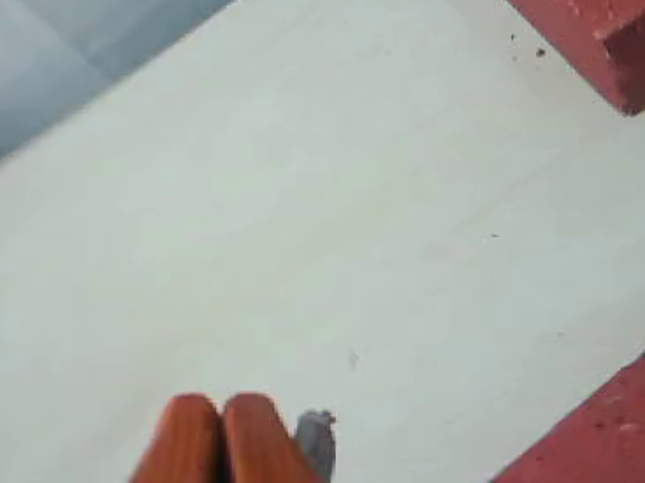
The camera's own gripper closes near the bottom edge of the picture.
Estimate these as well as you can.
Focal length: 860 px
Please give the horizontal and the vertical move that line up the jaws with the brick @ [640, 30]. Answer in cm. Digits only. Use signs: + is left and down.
-14.3, -3.3
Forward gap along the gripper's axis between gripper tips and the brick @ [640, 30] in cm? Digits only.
19.7
